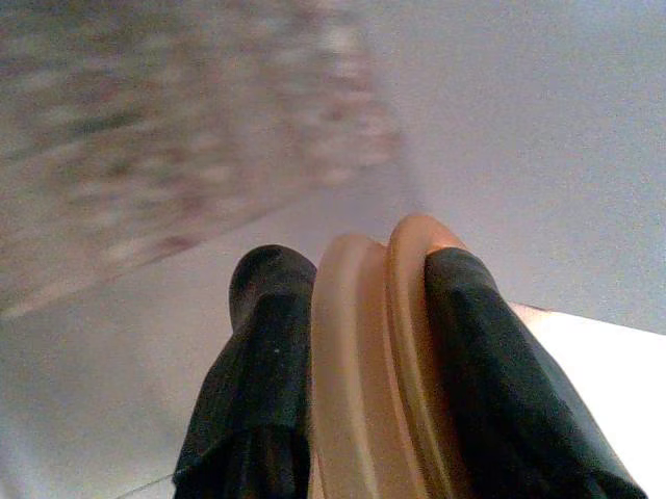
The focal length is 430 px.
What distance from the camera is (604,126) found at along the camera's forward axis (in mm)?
327

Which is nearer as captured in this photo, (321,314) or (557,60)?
(321,314)

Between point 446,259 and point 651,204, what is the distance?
320 mm

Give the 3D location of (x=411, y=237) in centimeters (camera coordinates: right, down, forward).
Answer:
(1.5, -0.3, 8.7)

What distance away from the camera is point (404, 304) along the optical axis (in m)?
0.071

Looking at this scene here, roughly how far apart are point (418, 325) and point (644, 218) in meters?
0.340

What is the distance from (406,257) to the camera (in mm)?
81

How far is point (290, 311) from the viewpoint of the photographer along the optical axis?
0.211 feet

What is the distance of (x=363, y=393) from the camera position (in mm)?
61

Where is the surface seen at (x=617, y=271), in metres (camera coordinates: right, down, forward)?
(0.244, 0.018, 0.367)

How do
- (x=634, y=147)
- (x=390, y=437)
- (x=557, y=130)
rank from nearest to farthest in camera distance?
(x=390, y=437)
(x=634, y=147)
(x=557, y=130)

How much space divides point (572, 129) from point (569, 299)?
18.2cm

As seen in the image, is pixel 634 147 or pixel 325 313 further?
pixel 634 147

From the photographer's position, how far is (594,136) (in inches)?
13.34

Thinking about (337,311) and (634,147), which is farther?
(634,147)

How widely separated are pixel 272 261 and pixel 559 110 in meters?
0.363

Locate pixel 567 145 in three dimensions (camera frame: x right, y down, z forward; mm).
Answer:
(201, -92, 367)

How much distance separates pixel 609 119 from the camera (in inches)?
12.63

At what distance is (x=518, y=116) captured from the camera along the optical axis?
413mm

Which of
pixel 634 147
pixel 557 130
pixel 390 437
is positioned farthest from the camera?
pixel 557 130

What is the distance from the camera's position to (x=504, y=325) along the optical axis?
0.060 metres
